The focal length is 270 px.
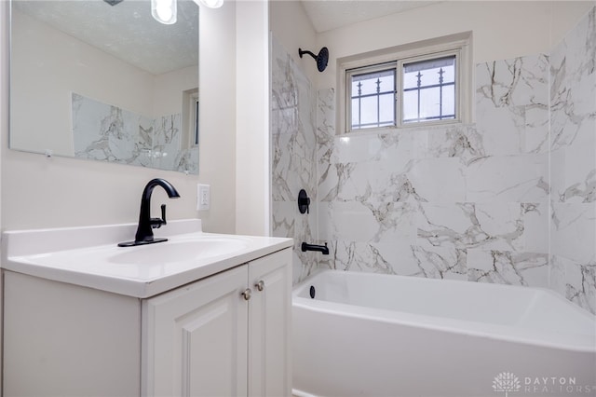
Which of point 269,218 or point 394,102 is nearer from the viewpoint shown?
point 269,218

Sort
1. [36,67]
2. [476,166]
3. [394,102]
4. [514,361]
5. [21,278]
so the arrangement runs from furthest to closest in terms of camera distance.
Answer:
1. [394,102]
2. [476,166]
3. [514,361]
4. [36,67]
5. [21,278]

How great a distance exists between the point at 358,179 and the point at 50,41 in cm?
186

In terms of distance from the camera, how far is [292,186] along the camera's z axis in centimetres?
186

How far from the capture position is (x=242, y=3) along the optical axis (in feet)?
5.18

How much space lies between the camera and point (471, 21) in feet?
6.28

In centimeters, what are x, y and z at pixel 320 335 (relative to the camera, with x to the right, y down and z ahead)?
(11, 66, 131)

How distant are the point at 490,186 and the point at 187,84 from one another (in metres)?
1.95

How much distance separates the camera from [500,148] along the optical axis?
6.01ft

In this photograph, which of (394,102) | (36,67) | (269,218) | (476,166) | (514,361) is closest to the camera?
(36,67)

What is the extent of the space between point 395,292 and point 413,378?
0.89 metres

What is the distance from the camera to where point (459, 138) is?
1925mm

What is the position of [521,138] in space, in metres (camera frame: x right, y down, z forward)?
(1.46, -0.39, 1.79)

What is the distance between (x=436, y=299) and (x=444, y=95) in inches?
60.0

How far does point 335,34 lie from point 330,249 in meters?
1.80

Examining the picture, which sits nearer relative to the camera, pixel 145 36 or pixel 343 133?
pixel 145 36

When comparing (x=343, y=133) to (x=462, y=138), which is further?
(x=343, y=133)

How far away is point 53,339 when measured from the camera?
0.57m

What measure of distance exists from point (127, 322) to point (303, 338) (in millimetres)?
1033

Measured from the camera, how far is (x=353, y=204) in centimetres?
221

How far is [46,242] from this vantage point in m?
0.73

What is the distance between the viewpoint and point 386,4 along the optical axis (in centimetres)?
200

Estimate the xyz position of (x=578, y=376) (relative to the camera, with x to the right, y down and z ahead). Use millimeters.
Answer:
(978, 618, 954)
